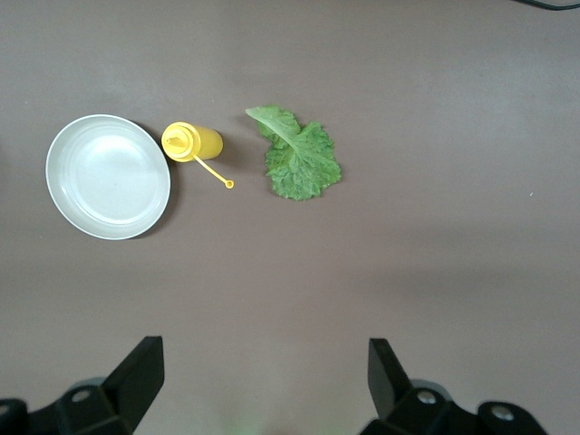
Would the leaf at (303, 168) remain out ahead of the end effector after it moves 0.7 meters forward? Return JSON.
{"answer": false}
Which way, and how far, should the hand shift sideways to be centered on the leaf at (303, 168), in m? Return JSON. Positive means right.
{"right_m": 0.032}
